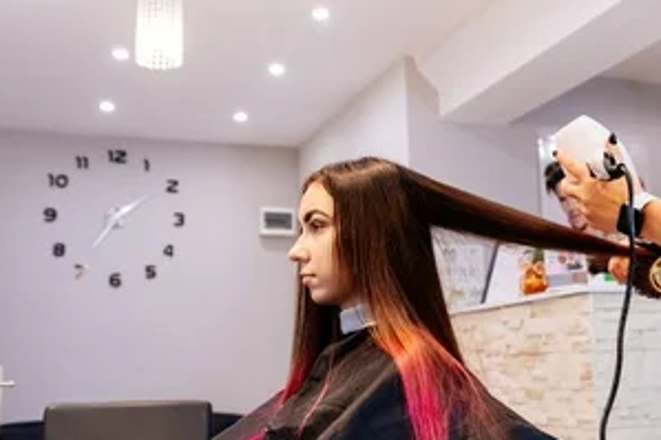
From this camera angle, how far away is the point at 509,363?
321 centimetres

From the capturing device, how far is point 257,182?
22.7ft

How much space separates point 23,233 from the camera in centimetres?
639

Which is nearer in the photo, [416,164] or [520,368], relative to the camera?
[520,368]

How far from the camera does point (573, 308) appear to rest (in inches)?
111

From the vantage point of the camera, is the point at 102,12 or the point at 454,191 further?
the point at 102,12

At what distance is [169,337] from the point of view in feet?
21.7

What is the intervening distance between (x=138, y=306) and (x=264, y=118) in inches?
64.5

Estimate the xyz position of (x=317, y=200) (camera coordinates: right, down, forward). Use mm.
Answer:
(-19, -30, 1389)

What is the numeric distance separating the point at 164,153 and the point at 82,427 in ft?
11.4

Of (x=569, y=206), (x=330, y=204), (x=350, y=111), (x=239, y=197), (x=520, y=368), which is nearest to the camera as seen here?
(x=569, y=206)

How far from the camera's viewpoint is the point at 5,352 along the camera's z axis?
6245mm

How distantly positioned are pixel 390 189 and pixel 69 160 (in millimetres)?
5546

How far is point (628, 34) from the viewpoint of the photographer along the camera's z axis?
142 inches

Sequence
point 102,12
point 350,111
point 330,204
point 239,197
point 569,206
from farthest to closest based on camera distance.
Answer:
point 239,197 → point 350,111 → point 102,12 → point 330,204 → point 569,206

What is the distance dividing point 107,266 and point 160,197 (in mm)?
618

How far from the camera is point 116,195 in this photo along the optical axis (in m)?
6.62

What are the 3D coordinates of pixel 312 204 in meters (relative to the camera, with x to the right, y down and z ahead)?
(-0.03, -0.02, 1.39)

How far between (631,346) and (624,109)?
2688mm

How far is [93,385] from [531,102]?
3.66 m

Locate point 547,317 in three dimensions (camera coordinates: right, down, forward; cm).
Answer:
(72, 32, 296)

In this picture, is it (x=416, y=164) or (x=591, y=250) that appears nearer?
(x=591, y=250)

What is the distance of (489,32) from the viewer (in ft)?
14.1
